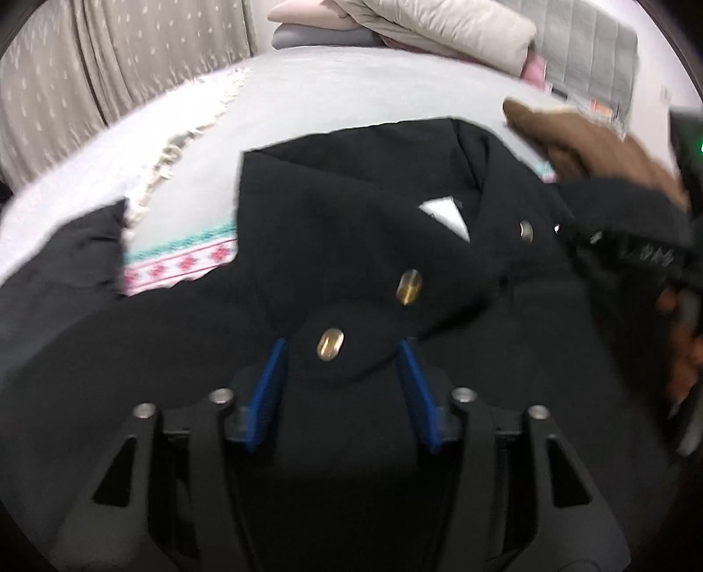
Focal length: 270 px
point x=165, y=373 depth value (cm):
10.6
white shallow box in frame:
No.
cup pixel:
Not found.
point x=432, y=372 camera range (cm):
8.5
